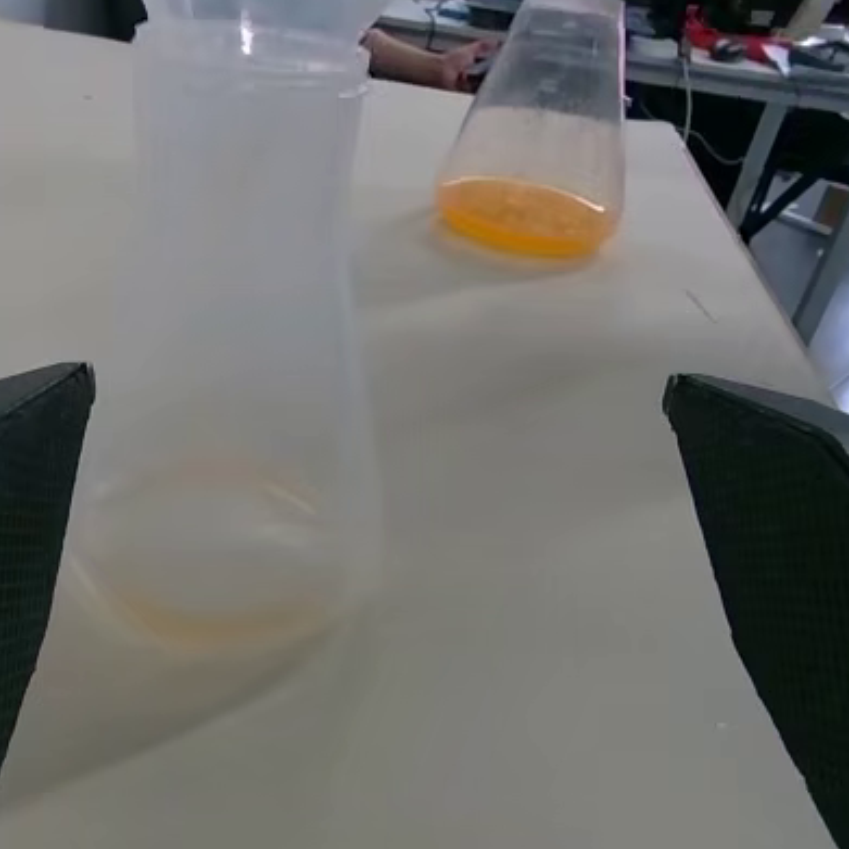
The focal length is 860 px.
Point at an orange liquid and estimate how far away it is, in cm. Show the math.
Position in the image: (511, 216)
Opposite edges: (436, 199), (608, 236)
Apparent size = √((608 - 436)² + (236 - 199)²) = 176 px
Real size ≈ 8.6 cm
Depth = focal length × real size / apparent size = 860 × 8.6 / 176 = 42.0 cm
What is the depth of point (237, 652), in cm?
18.0
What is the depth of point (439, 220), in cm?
44.1
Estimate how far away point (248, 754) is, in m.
0.159
